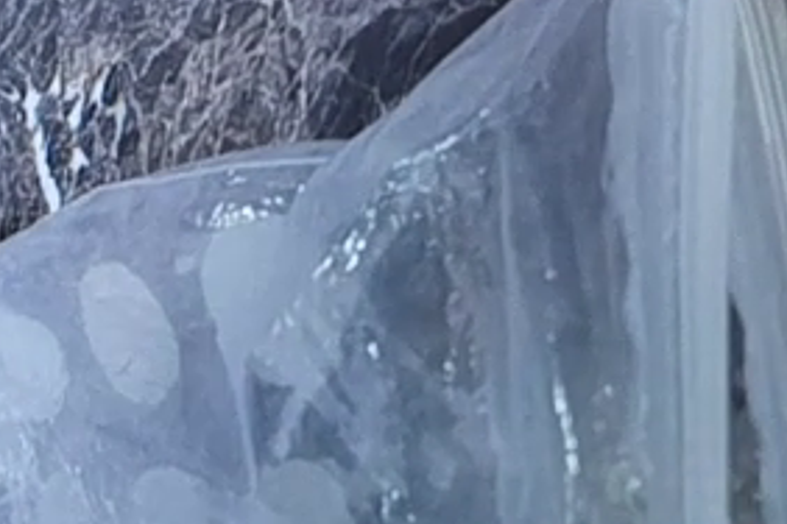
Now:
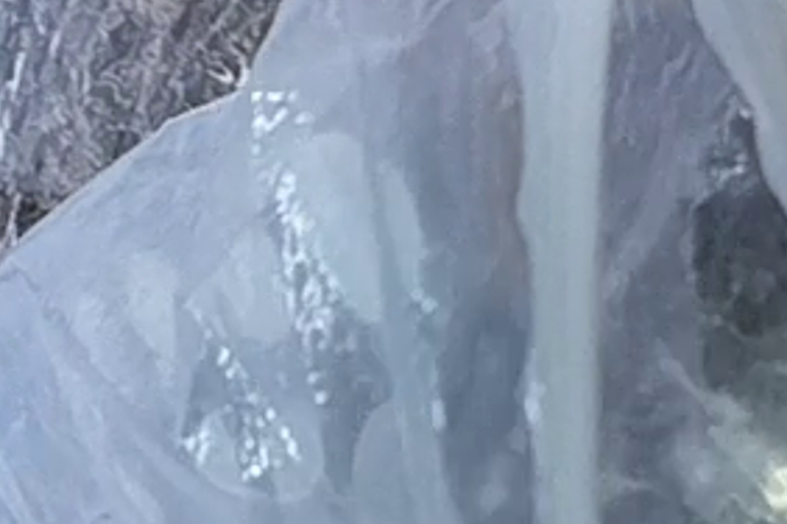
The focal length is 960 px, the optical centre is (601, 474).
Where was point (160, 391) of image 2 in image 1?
out of view
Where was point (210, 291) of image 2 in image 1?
out of view
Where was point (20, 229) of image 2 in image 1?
out of view
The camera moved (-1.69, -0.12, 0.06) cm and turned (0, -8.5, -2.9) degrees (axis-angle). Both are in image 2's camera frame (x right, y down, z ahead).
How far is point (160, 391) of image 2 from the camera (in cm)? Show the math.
Same point in image 1: out of view, so can't triangulate
Depth by eye ≈ 22.3 cm
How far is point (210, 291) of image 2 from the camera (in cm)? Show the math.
Same point in image 1: out of view, so can't triangulate
Depth by eye ≈ 20.8 cm
